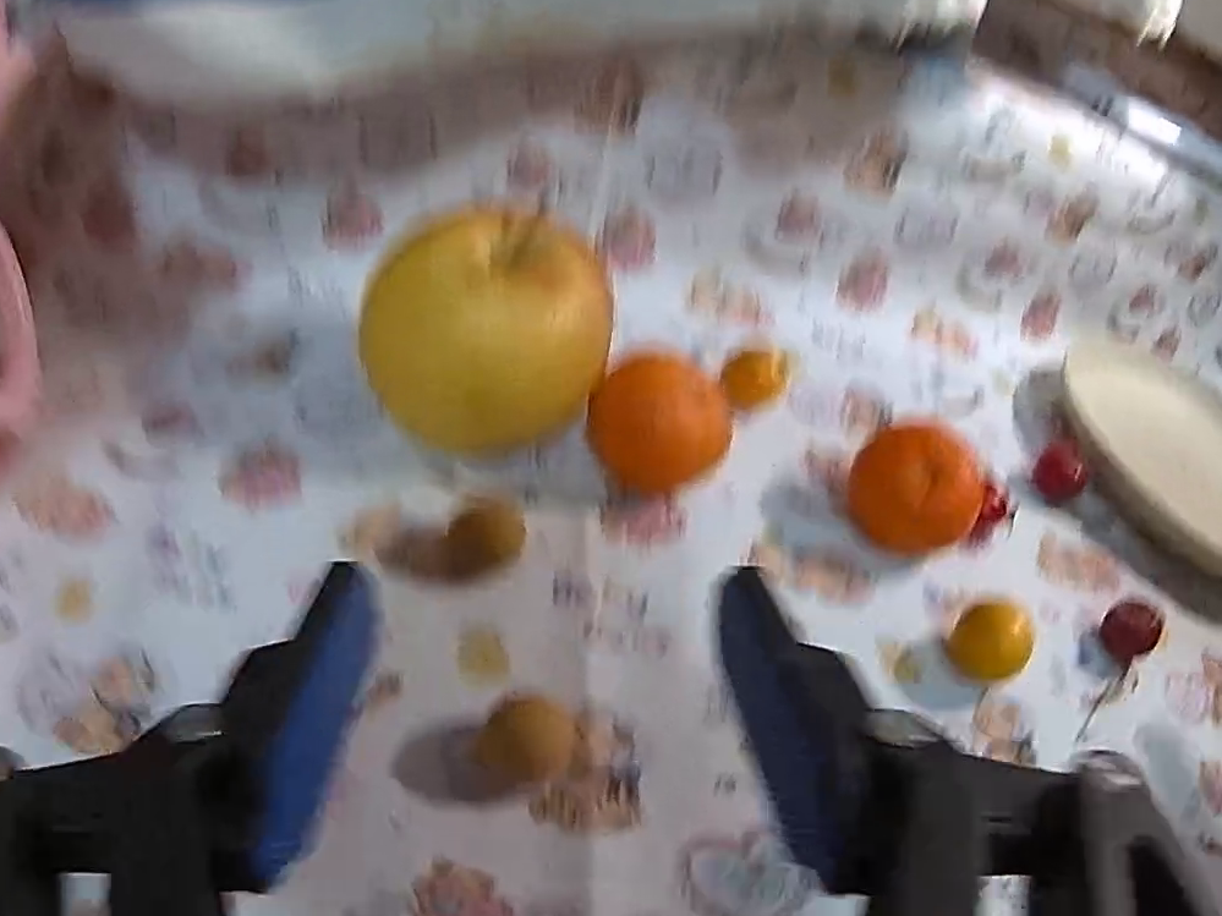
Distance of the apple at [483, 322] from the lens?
The estimated depth of the apple at [483, 322] from the camera is 22.6 centimeters.
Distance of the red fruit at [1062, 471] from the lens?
The estimated depth of the red fruit at [1062, 471] from the camera is 26.8 centimeters.
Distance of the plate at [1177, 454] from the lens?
The estimated depth of the plate at [1177, 454] from the camera is 30.7 centimeters.
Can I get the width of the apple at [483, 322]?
The apple at [483, 322] is roughly 8.3 centimeters across.
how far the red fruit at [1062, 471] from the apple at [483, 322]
The 3D distance between the red fruit at [1062, 471] and the apple at [483, 322] comes to 25.4 centimeters.
